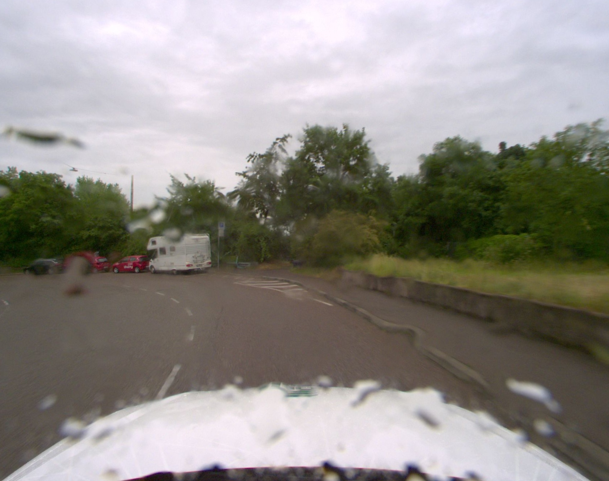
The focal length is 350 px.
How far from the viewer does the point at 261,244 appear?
2717 cm

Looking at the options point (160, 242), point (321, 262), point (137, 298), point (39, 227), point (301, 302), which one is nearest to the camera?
point (301, 302)

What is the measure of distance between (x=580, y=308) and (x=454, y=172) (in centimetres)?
2415

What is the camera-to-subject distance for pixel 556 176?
50.1 feet

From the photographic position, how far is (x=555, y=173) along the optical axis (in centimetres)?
1522

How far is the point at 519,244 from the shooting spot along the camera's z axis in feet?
51.3

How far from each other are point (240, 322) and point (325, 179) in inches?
654

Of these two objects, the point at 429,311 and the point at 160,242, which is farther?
the point at 160,242

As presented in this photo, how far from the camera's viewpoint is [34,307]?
13.7 m

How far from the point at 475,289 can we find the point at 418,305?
1.67m

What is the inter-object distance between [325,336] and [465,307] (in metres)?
3.24

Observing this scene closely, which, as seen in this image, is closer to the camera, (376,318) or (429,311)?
(376,318)

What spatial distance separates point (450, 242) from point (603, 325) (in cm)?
2313

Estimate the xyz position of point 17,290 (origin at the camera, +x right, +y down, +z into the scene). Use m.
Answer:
(-18.69, 3.19, 21.51)

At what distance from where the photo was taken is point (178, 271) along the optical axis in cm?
2588

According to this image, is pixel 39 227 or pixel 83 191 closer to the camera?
pixel 39 227

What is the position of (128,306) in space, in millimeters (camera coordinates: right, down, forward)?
(-6170, 2272, 11773)

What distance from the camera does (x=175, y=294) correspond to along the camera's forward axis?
48.6 feet

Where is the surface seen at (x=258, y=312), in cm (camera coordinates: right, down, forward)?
(-126, 190, 920)

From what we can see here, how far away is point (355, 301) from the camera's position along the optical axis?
955cm

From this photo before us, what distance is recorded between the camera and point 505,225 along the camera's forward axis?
22017 mm

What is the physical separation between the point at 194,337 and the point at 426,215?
23674 mm

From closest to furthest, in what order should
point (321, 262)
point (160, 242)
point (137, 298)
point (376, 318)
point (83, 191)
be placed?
point (376, 318) < point (137, 298) < point (321, 262) < point (160, 242) < point (83, 191)
